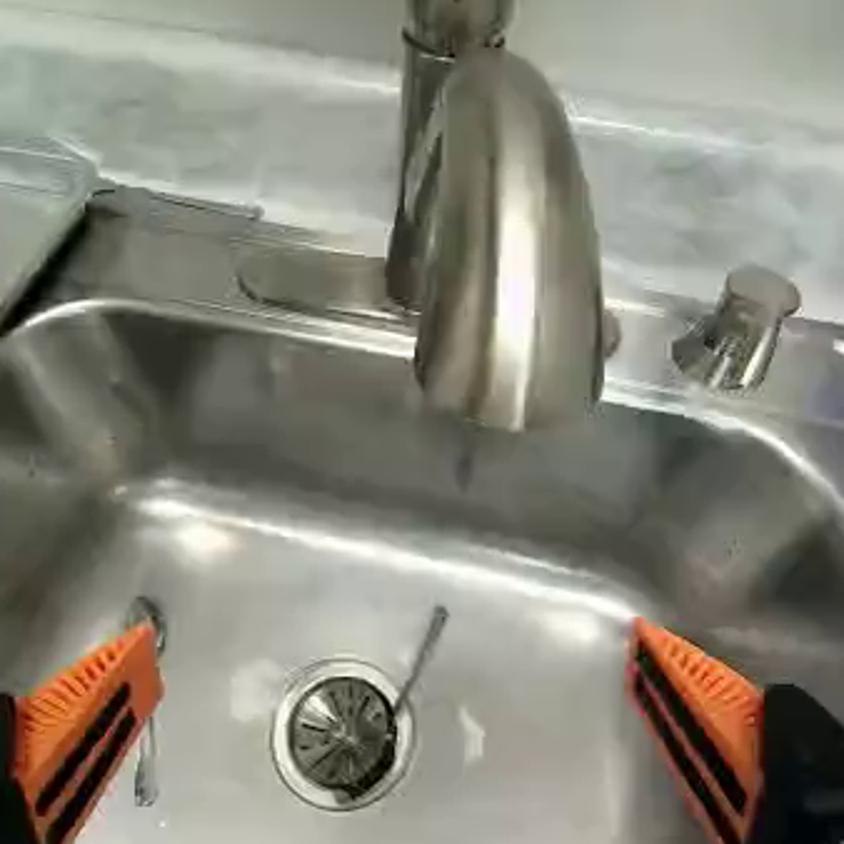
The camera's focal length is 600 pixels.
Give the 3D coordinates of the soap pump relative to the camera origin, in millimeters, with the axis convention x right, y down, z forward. (208, -102, 350)
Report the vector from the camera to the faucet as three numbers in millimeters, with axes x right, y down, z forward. (31, -62, 149)
